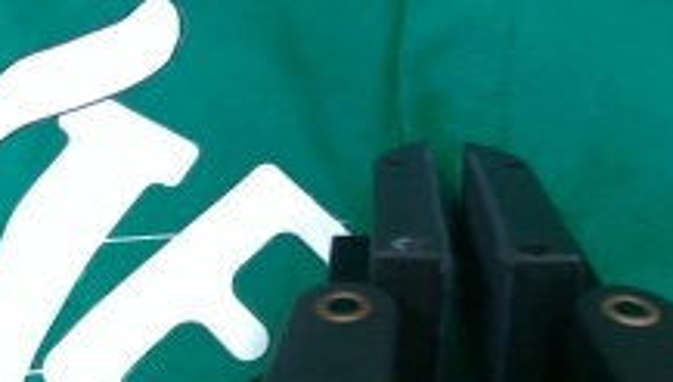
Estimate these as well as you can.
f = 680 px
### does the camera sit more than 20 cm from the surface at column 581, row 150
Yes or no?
no

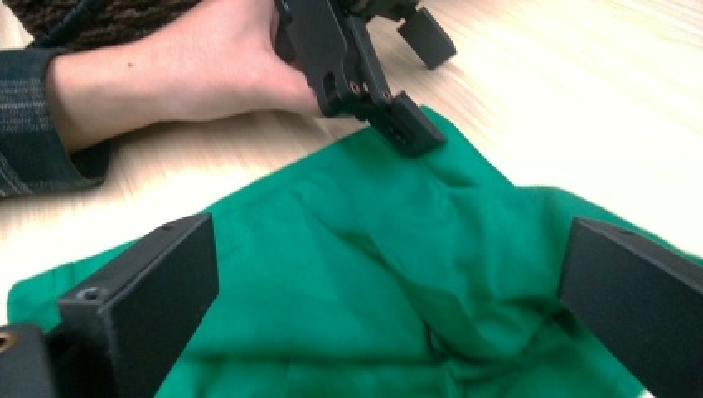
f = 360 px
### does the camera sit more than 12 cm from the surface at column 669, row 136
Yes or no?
yes

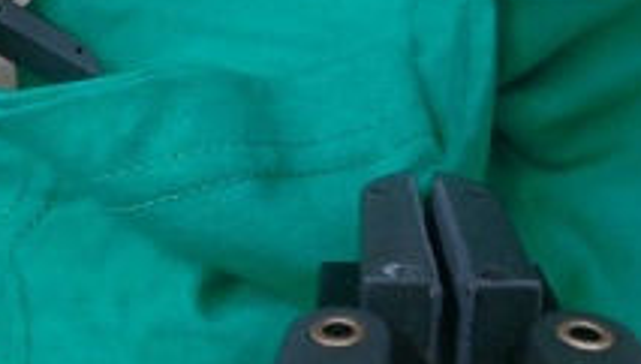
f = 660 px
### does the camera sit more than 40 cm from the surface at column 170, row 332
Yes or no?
no

